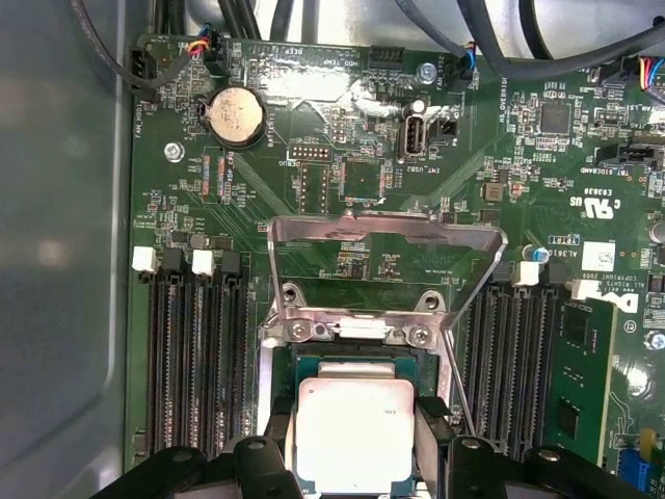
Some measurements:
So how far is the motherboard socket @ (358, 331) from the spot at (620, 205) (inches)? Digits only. 4.6
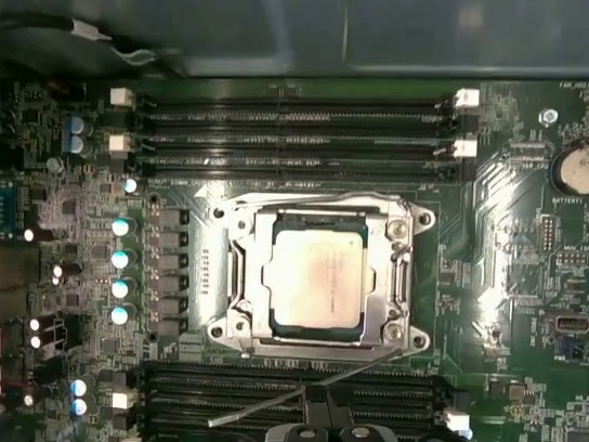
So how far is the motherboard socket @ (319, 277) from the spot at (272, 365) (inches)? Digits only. 1.9
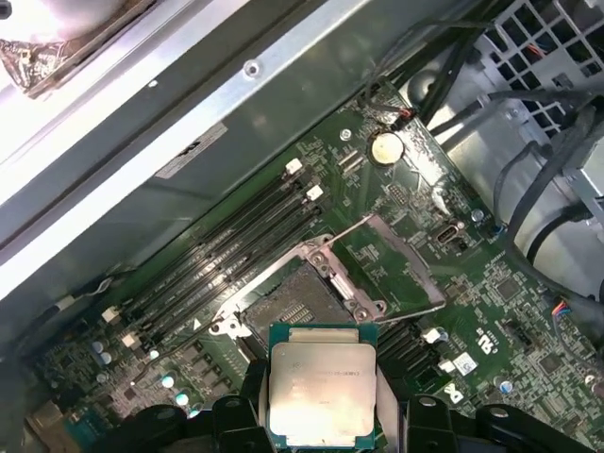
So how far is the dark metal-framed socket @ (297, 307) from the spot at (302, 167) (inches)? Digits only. 3.6
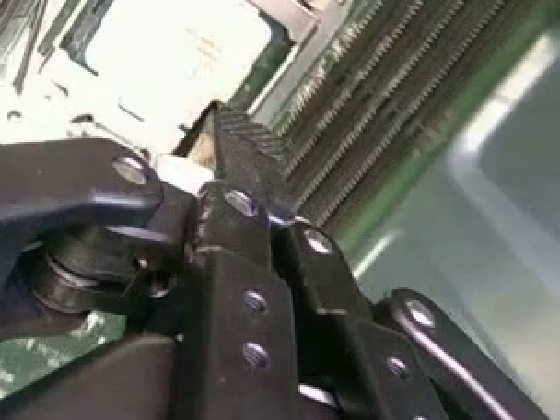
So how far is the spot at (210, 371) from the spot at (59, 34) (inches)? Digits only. 6.1
